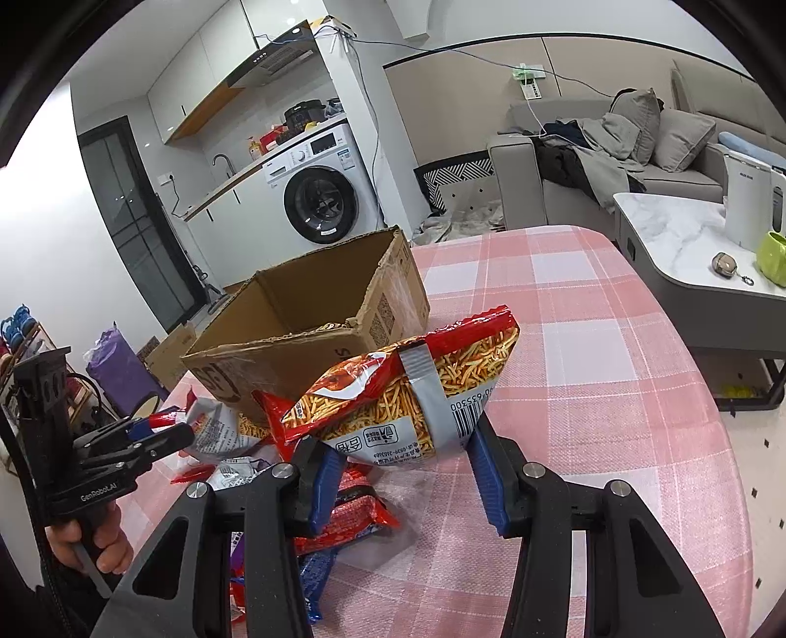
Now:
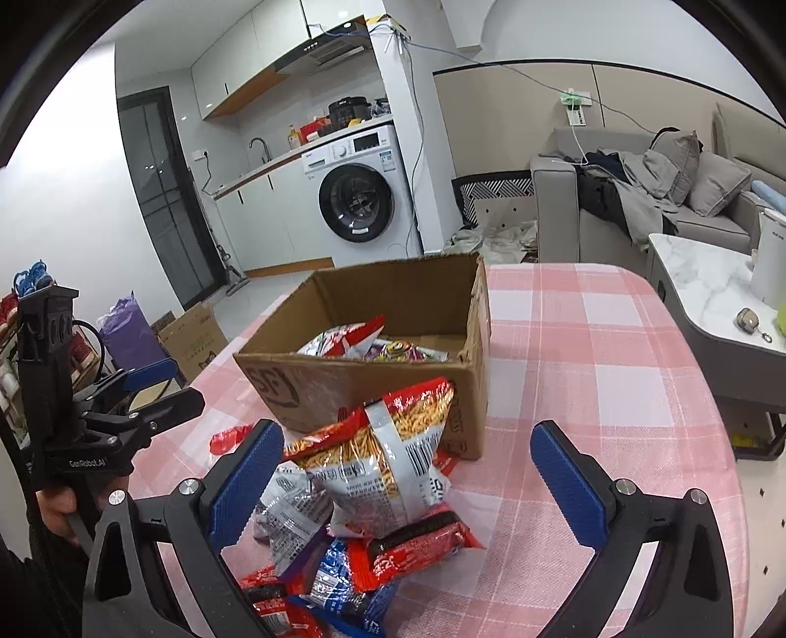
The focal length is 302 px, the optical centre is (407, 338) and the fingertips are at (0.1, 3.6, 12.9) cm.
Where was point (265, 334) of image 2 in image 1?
[210, 336]
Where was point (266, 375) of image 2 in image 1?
[209, 372]
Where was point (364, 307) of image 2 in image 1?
[303, 297]
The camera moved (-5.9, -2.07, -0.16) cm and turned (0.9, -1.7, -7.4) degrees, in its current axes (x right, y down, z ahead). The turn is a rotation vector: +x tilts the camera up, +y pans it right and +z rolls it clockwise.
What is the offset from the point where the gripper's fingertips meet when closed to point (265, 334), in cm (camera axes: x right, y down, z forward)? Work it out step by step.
In image 1: (210, 336)
Lens distortion: too large to triangulate
Estimated depth ≈ 27.8 cm
Right of the camera ≈ -14.2 cm
Down from the camera ≈ -0.4 cm
From the fingertips = (right, down, depth) - fingertips = (-14.2, -0.4, 27.8) - (0.1, 3.6, 12.9) = (-14.3, -4.0, 14.9) cm
Between the fingers? no
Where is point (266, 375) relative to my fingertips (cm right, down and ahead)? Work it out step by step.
In image 1: (209, 372)
Lens distortion: too large to triangulate
Estimated depth ≈ 24.2 cm
Right of the camera ≈ -12.2 cm
Down from the camera ≈ 3.2 cm
From the fingertips = (right, down, depth) - fingertips = (-12.2, 3.2, 24.2) - (0.1, 3.6, 12.9) = (-12.3, -0.4, 11.3) cm
Between the fingers? no
